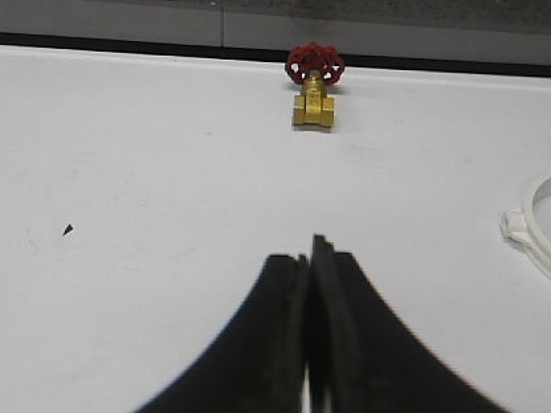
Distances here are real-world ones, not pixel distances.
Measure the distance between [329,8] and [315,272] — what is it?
49.4 cm

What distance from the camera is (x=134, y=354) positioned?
1.255ft

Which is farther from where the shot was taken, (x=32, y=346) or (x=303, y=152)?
(x=303, y=152)

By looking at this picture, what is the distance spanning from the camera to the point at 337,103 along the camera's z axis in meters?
0.57

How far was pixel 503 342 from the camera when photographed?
0.40m

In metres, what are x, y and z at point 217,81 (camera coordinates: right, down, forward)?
(-0.053, -0.114, 0.587)

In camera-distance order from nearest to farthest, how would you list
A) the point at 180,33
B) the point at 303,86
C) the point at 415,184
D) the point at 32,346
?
the point at 32,346 → the point at 415,184 → the point at 303,86 → the point at 180,33

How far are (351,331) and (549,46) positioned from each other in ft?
1.92

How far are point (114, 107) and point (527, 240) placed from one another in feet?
1.13

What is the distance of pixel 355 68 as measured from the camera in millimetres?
614

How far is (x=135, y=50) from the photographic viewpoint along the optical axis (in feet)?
2.02

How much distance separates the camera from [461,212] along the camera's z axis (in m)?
0.48

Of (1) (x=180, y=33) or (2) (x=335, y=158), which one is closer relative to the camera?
(2) (x=335, y=158)

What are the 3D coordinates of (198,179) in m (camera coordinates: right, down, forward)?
(-0.058, -0.021, 0.492)

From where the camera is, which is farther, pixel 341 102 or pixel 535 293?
pixel 341 102

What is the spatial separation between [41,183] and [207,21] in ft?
0.71

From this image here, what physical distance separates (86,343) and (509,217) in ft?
0.95

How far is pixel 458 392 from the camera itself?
76 millimetres

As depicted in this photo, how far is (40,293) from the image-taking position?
0.41 m

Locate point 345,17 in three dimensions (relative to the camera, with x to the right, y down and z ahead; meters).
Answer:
(0.064, -0.173, 0.581)

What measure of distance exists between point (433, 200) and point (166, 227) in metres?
0.20

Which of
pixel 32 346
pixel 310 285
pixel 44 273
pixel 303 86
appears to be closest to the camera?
pixel 310 285

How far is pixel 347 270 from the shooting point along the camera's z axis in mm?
115
